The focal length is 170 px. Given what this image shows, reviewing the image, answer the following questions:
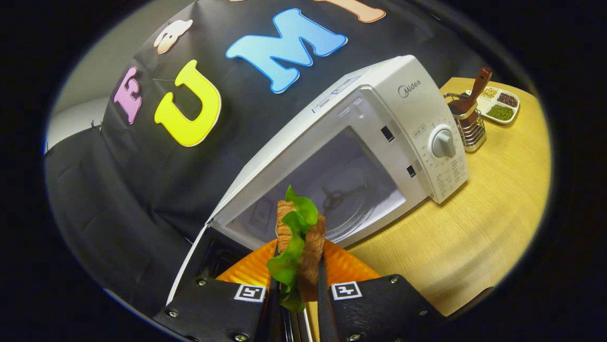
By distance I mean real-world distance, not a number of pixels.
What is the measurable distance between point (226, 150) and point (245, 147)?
7.1cm

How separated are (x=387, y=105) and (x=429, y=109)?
0.055 meters

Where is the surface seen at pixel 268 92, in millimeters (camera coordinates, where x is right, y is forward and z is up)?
(-107, 471, 276)

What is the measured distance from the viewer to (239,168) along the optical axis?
566 mm

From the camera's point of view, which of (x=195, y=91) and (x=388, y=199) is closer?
(x=388, y=199)

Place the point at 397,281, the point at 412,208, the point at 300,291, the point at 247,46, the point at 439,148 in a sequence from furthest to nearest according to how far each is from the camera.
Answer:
the point at 247,46, the point at 412,208, the point at 439,148, the point at 300,291, the point at 397,281

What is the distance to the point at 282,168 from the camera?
0.205m

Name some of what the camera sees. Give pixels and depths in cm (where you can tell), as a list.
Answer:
- microwave [375, 128]: 17.8 cm
- table [486, 218]

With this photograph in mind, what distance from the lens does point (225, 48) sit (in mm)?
400

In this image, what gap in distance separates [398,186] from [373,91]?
165 mm

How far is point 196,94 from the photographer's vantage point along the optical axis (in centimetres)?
45.2

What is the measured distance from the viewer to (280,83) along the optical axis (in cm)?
45.9

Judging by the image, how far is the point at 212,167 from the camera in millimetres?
565

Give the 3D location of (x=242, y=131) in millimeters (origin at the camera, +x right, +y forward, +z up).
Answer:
(-201, 518, 147)

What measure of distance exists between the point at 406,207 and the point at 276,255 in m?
0.248

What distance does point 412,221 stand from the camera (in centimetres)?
24.3

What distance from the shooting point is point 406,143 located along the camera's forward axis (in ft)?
0.575

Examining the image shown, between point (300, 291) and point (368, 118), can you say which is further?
point (368, 118)
